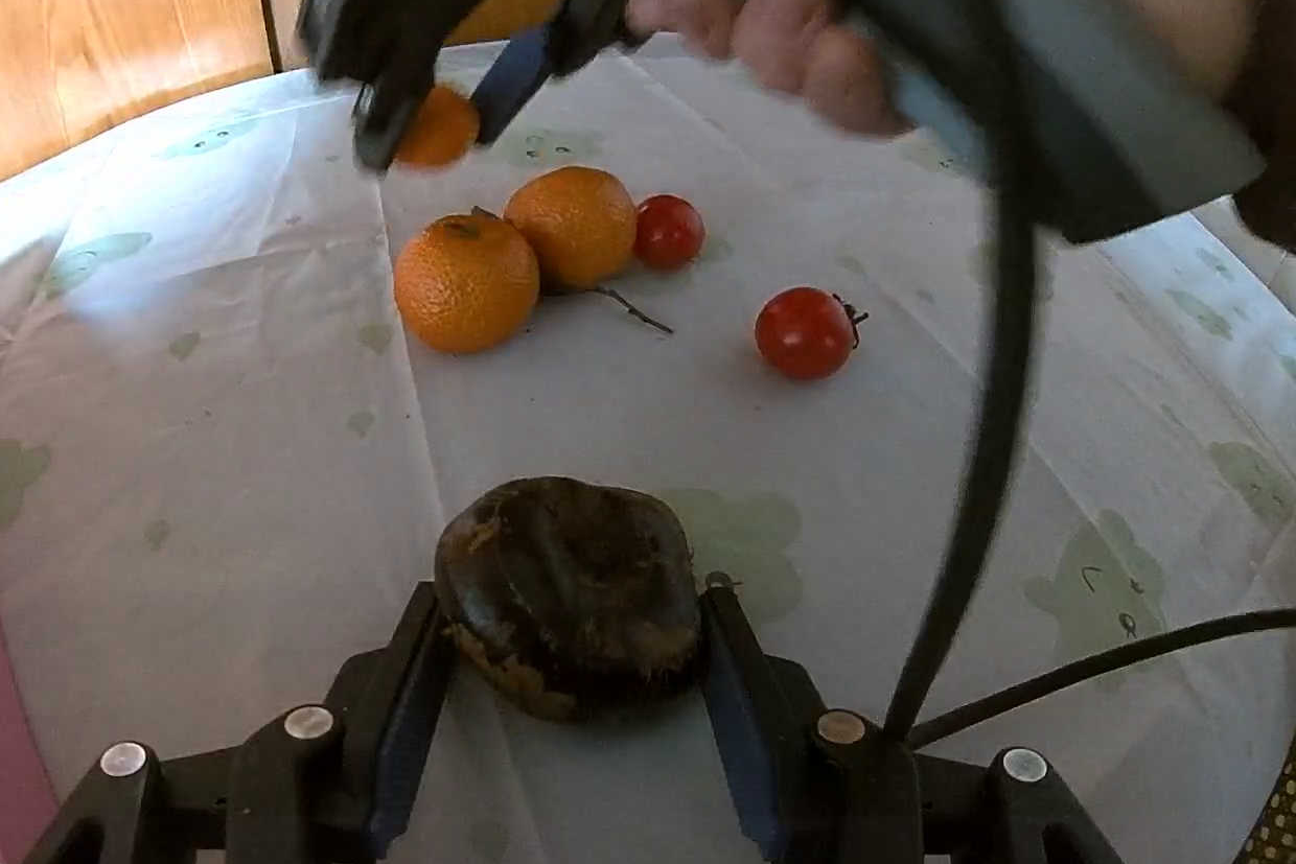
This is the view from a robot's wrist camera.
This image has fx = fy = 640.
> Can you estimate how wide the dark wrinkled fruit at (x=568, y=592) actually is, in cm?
4.2 cm
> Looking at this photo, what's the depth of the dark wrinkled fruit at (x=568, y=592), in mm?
98 mm
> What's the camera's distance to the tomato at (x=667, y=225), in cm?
19.6 cm
